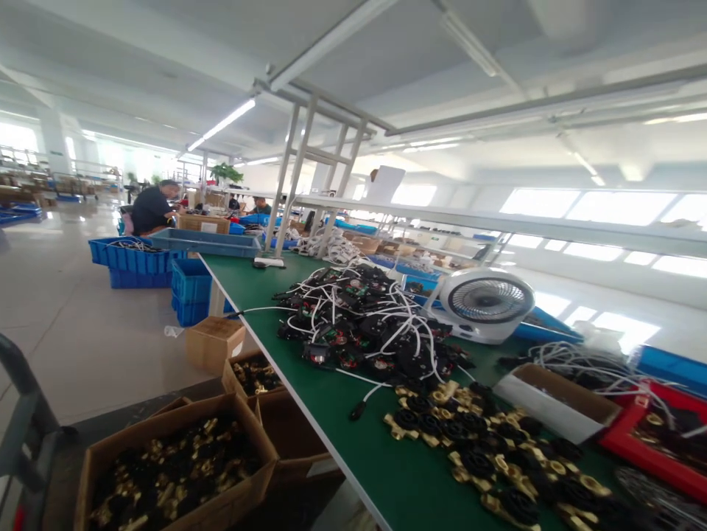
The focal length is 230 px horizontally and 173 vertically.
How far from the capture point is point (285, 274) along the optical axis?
4.566 feet

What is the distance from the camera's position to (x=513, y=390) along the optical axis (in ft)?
1.78

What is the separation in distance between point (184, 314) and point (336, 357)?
1.37m

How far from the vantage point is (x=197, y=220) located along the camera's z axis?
135.9cm

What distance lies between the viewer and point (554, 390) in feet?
2.00

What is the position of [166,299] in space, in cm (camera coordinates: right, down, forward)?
(-154.7, 38.2, 159.1)

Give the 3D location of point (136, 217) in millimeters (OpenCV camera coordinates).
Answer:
(-2141, -653, 1868)

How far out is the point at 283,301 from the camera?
26.32 inches

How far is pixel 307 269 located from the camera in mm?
1458

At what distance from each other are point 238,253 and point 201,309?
0.66m

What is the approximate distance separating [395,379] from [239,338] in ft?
2.79

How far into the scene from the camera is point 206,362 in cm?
94.1

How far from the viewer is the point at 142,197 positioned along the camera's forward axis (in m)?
1.82

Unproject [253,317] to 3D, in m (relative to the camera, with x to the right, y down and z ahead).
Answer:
(-0.277, 0.196, 0.590)

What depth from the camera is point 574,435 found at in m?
0.49
